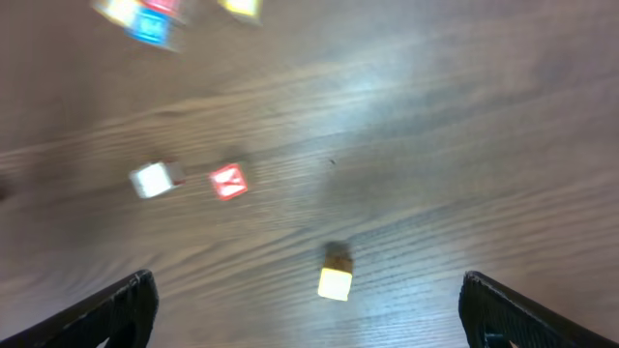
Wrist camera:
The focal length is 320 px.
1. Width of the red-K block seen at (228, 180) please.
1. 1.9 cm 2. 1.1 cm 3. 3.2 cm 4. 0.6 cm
3. 3.2 cm
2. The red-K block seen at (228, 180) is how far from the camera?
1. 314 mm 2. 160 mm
1. 314 mm
